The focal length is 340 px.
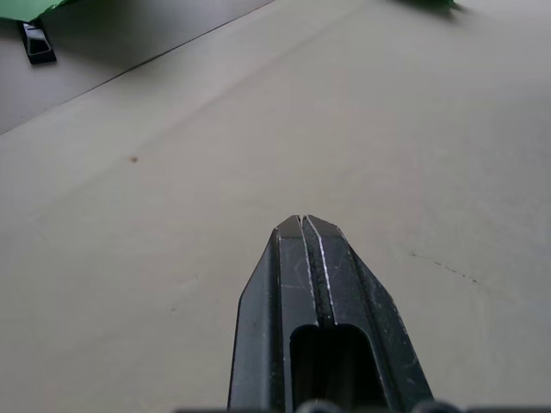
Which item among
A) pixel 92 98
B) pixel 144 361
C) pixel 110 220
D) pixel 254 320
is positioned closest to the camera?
pixel 254 320

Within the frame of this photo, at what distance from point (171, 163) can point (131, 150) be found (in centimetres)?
2.2

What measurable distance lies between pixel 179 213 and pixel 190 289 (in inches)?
1.40

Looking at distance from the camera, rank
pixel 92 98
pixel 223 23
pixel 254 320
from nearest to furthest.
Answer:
pixel 254 320
pixel 92 98
pixel 223 23

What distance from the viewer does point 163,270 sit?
0.408ft

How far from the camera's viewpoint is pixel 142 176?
0.154 metres

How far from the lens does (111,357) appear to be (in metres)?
0.103

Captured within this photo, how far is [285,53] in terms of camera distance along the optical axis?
23.6cm

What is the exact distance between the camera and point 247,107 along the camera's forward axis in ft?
0.639

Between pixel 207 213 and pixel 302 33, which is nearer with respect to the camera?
pixel 207 213

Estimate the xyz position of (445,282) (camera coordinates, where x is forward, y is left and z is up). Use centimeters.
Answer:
(13.5, -6.8, -3.1)

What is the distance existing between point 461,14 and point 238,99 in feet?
0.871

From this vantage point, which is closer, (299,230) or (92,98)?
(299,230)

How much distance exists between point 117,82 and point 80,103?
1.03 inches

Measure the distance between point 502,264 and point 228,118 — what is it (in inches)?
5.91

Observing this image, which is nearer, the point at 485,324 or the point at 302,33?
the point at 485,324

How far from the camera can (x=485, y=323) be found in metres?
0.126

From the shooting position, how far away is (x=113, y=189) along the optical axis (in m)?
0.148

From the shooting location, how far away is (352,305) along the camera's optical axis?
0.204ft

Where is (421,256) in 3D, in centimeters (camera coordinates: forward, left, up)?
(14.4, -6.2, -2.2)

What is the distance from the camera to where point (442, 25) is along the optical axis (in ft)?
0.984

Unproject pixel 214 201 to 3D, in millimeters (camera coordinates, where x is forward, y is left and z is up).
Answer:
(148, 27, 2)

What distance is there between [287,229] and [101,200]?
99 mm
